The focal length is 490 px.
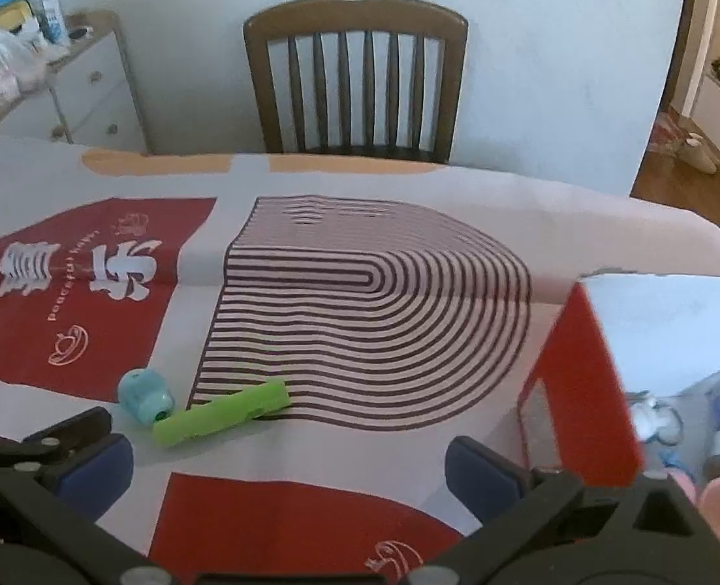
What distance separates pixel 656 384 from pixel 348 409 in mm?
204

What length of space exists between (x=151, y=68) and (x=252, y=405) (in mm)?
1051

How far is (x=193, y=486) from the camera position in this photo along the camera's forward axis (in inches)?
9.59

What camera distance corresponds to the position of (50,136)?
72.9 centimetres

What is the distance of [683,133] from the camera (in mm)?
2168

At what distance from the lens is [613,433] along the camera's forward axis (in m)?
0.17

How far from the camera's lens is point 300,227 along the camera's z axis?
1.270 ft

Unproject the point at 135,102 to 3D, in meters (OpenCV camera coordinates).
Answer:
(-0.541, -0.487, 1.054)

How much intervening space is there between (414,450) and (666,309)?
0.532 ft

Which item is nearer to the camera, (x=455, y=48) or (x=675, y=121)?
(x=455, y=48)

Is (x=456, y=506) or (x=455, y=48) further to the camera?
(x=455, y=48)

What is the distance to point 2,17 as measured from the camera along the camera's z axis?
638mm

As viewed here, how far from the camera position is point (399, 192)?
428 millimetres

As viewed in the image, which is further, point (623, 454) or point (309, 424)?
point (309, 424)

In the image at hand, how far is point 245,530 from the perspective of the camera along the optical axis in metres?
0.23

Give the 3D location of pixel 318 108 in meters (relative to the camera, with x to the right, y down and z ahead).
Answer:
(-0.084, -0.420, 1.051)

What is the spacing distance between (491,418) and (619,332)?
0.09m

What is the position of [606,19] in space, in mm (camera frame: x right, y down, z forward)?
(571, -608, 861)

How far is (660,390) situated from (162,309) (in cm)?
35.1

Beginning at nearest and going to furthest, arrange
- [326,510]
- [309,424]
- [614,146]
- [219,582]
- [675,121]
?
[219,582] → [326,510] → [309,424] → [614,146] → [675,121]

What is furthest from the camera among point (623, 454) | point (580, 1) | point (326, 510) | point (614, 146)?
point (614, 146)

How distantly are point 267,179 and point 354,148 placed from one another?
718 mm

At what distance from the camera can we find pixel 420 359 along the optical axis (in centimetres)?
30.6
